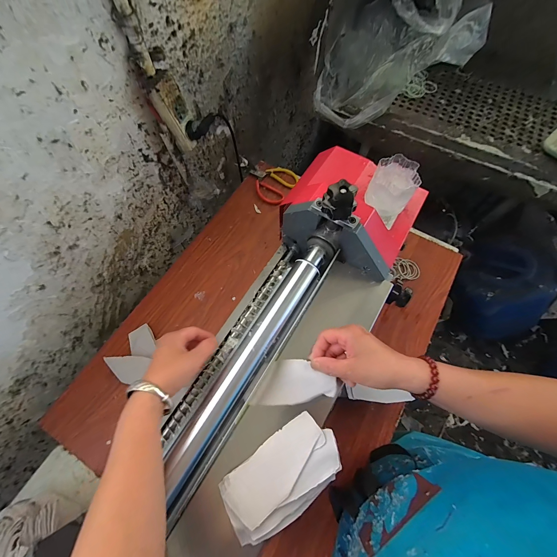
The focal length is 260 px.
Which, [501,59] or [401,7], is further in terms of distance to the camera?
[501,59]

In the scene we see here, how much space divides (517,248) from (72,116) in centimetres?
137.3

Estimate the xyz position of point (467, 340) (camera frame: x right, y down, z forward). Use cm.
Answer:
(92.2, 30.1, 129.2)

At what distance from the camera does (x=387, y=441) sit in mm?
514

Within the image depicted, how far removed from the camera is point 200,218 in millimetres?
870

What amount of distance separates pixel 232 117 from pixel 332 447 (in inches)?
32.17

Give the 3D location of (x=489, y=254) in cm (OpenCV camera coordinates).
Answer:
(84.7, -9.5, 106.0)

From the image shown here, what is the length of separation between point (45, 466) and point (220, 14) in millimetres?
971

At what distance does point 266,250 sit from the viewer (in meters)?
0.673

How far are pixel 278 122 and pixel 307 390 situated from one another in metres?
1.034

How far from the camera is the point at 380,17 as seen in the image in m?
0.683

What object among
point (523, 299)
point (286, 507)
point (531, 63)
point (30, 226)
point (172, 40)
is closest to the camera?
point (286, 507)

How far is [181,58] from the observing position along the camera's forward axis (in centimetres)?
53.4

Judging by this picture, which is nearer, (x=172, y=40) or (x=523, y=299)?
(x=172, y=40)

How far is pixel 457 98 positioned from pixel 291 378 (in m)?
0.933

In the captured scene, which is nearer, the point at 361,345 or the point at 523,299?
the point at 361,345

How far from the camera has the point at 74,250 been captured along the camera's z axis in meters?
0.523

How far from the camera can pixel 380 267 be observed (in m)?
0.415

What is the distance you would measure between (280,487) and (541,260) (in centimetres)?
116.3

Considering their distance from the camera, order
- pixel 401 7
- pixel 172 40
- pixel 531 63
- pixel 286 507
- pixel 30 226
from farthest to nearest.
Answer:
pixel 531 63, pixel 401 7, pixel 172 40, pixel 30 226, pixel 286 507

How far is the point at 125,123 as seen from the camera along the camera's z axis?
1.623ft

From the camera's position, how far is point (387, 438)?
517 mm

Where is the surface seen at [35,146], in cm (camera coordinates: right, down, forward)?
(-35.9, -19.4, 39.0)
